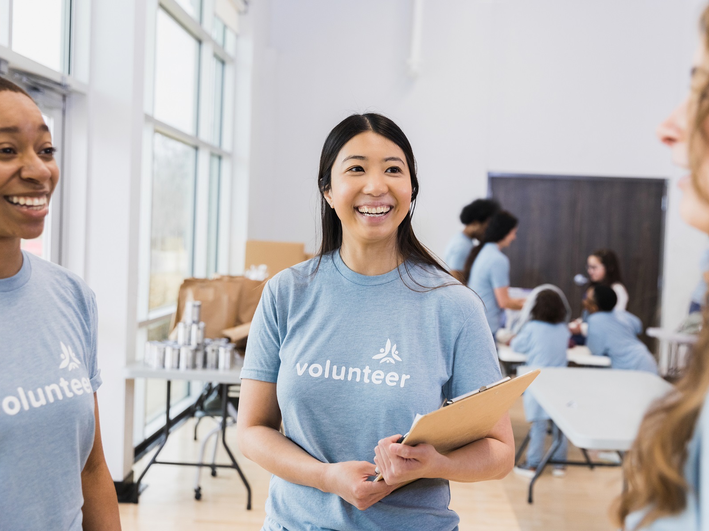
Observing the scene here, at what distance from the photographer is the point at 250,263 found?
4.83 meters

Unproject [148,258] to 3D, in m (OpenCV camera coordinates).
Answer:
(-1.42, -0.05, 4.05)

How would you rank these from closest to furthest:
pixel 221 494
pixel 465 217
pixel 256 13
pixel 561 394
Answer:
pixel 561 394 < pixel 221 494 < pixel 465 217 < pixel 256 13

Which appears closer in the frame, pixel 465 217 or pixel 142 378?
pixel 142 378

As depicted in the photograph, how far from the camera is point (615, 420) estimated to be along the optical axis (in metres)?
2.42

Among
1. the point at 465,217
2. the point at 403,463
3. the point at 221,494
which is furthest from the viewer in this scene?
the point at 465,217

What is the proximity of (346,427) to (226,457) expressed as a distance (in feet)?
9.77

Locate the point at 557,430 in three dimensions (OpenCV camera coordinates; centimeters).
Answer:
(127, 103, 359)

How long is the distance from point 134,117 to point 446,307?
2.54 meters

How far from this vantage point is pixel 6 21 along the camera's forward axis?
2.40m

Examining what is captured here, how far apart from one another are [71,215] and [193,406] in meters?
1.41

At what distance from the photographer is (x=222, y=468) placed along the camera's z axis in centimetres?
370

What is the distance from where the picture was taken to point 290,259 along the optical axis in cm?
479

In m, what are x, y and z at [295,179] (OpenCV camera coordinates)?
(-0.65, -0.95, 6.46)

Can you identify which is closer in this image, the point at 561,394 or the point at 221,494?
the point at 561,394

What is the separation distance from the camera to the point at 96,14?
10.1 ft

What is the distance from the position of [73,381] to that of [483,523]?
2.63 m

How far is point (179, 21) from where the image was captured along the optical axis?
4.42 meters

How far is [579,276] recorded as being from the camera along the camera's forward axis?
249 inches

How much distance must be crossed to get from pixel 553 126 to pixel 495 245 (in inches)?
113

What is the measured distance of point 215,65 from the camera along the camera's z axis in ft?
17.3

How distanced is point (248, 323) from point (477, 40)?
4449 mm

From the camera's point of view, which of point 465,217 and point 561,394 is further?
point 465,217
